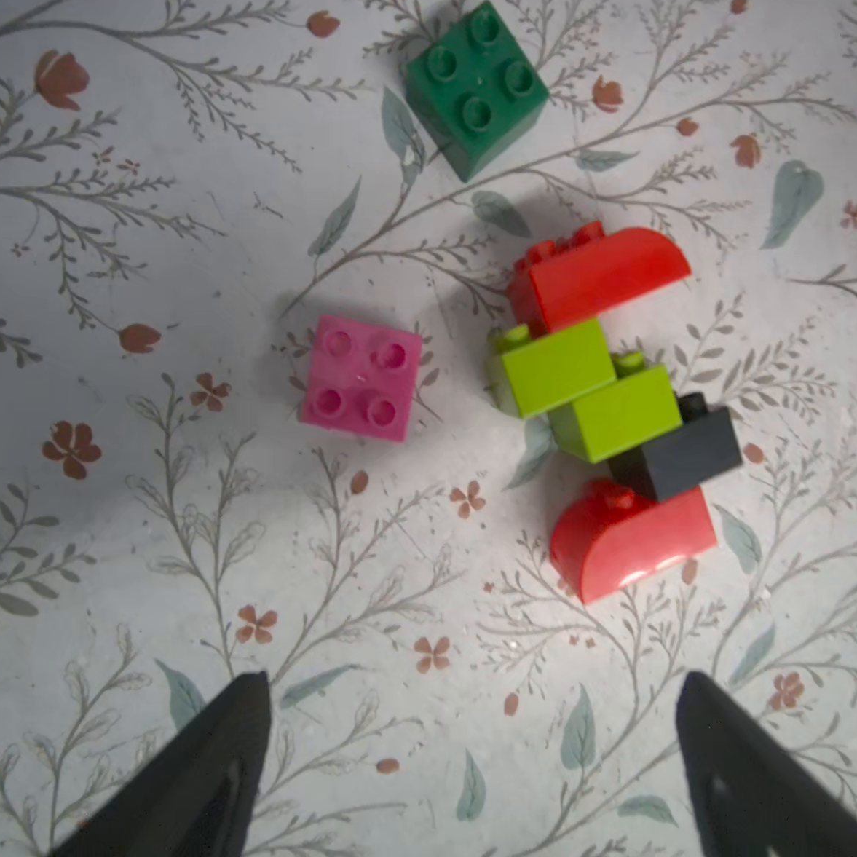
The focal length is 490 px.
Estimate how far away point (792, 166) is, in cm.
18.1
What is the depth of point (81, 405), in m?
0.154
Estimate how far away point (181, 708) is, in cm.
16.5
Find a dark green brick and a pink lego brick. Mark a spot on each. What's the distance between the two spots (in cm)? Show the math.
Dark green brick: at (475, 90), depth ≈ 14.6 cm
Pink lego brick: at (363, 357), depth ≈ 14.7 cm
Offset in the image plane ≈ 8.2 cm
Depth offset = 14.7 - 14.6 = 0.1 cm
Total distance = √(offset in the image plane² + depth offset²) = √(8.2² + 0.1²) = 8.2 cm
